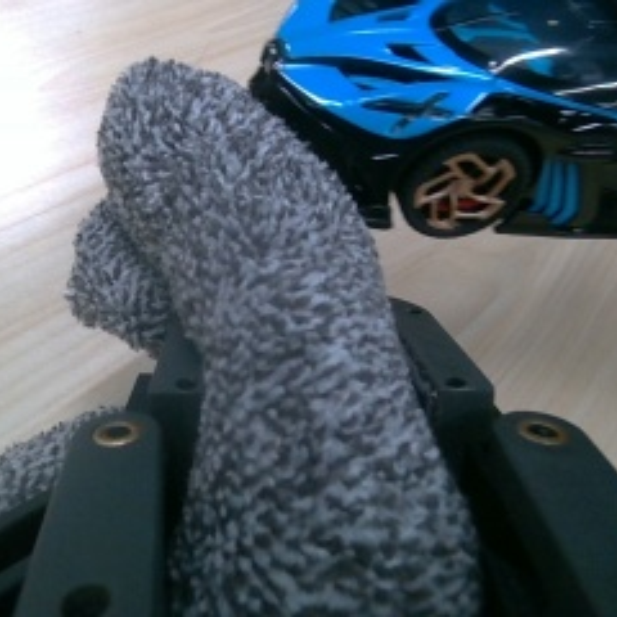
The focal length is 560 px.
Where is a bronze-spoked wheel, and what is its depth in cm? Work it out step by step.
Location: (466, 186)
Edges: (405, 215), (524, 155)
Size in the image = √((524 - 405)² + (215 - 155)²) = 133 px
True size ≈ 2.1 cm
Distance from the camera = focal length · true size / size in the image = 560 · 2.1 / 133 = 8.8 cm
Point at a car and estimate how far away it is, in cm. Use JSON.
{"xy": [525, 116], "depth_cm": 8.7}
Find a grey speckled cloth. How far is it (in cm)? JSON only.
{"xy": [325, 530], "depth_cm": 5.6}
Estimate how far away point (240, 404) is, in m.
0.067
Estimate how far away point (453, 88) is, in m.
0.092
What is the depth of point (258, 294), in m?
0.073
